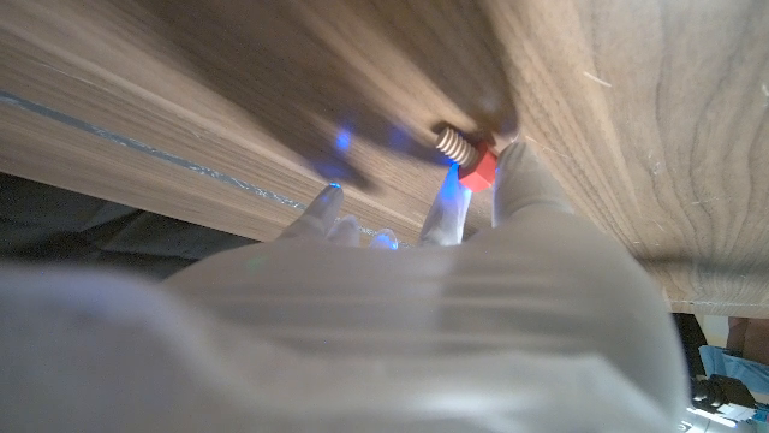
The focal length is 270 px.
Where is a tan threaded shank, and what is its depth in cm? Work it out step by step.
Pixel: (452, 144)
Endpoints: (440, 135), (475, 162)
Size in the image = √((475 − 440)² + (162 − 135)²) = 44 px
Actual size ≈ 2.4 cm
Distance = focal length × actual size ÷ size in the image = 270 × 2.4 ÷ 44 = 14.7 cm
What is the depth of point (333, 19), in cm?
9.3
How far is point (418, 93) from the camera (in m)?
0.118
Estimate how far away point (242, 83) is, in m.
0.127
